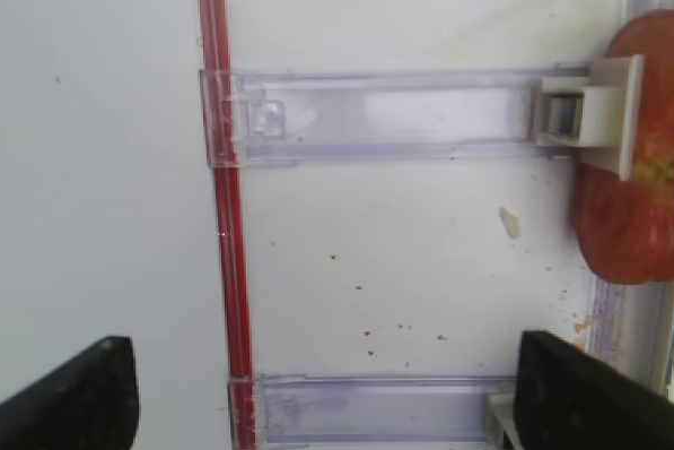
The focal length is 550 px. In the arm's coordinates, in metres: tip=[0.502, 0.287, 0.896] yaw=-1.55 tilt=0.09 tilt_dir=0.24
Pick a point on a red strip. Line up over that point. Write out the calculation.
Red strip: pixel (216, 48)
Spot straight below the gripper: (329, 227)
Gap right in the picture ≈ -0.045 m
Gap up in the picture ≈ 0.075 m
Picture right, in the arm's axes = (cos(yaw), sin(yaw)) = (cos(-1.55), sin(-1.55)) = (0.021, -1.000)
Picture up, in the arm's axes = (-sin(yaw), cos(yaw)) = (1.000, 0.021)
Move = gap right × picture right + gap up × picture up = -0.045 × (0.021, -1.000) + 0.075 × (1.000, 0.021) = (0.074, 0.047) m
Goal = tip + move = (0.502, 0.287) + (0.074, 0.047) = (0.576, 0.334) m
Length of the move = √(0.074² + 0.047²) = 0.088 m
Lined up before moving (within 0.02 m)? 0.088 ≥ 0.02, so no
